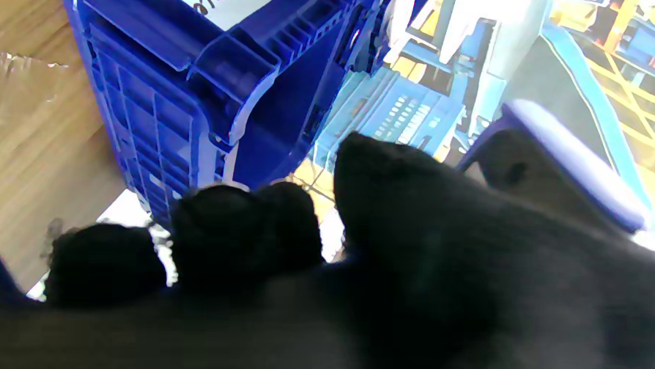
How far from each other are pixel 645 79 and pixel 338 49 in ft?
1.71

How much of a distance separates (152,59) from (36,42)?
9.2 cm

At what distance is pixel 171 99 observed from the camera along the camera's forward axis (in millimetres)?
235

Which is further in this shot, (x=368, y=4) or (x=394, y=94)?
(x=394, y=94)

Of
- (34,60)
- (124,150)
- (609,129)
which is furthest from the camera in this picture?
(609,129)

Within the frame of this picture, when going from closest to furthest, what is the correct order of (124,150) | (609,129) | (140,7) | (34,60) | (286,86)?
1. (140,7)
2. (34,60)
3. (124,150)
4. (286,86)
5. (609,129)

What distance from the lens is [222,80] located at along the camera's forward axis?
0.746 ft

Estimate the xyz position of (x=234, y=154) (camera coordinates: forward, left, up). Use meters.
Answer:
(0.267, 0.063, 0.020)

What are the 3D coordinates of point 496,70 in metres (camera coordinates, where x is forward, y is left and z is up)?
(0.643, -0.251, 0.170)

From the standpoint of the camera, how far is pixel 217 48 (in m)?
0.23

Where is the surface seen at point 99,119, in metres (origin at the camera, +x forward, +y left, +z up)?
(0.354, 0.213, 0.061)

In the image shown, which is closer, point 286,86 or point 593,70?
point 286,86

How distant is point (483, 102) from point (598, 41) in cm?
21.8

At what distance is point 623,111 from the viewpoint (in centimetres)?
62.4

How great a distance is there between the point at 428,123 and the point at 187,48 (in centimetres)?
43.9

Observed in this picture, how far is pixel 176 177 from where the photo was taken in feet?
1.02

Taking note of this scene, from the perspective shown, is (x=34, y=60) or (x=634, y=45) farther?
(x=634, y=45)

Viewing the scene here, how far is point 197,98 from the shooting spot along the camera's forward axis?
0.23 metres

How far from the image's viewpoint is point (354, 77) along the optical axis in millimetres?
621

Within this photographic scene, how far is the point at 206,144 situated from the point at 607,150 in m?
0.58

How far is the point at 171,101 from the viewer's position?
0.772ft

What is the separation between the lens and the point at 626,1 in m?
0.70

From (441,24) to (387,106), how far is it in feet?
0.58
